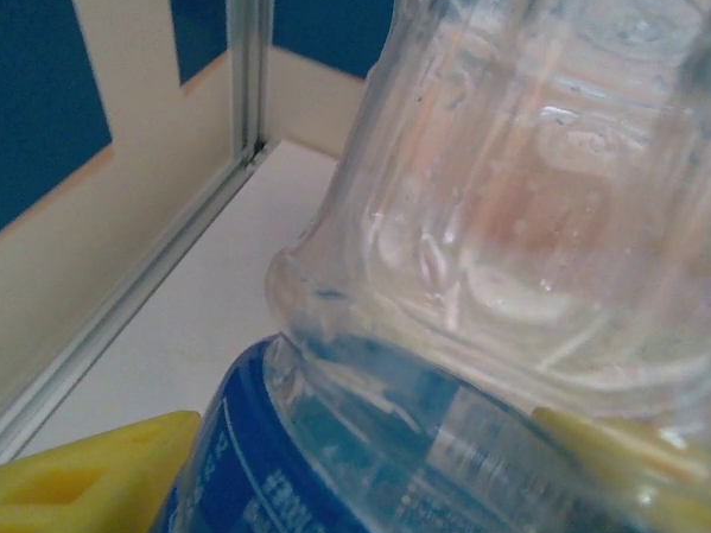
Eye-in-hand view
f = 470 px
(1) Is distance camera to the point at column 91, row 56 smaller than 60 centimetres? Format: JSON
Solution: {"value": true}
